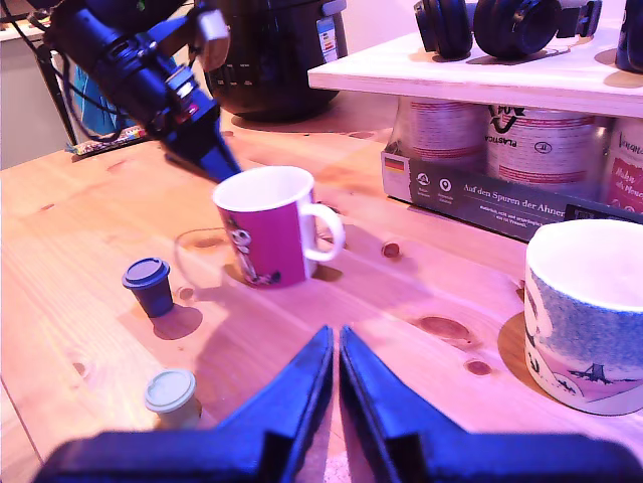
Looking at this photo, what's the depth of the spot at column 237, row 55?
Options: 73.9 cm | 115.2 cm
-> 73.9 cm
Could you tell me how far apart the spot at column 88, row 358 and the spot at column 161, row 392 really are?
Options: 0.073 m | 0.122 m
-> 0.122 m
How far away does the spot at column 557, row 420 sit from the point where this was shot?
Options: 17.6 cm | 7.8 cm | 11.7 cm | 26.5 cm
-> 26.5 cm
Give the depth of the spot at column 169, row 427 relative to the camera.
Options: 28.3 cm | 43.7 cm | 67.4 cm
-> 28.3 cm
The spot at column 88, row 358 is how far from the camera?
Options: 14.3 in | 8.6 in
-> 14.3 in
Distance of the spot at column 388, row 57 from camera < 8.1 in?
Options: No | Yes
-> No
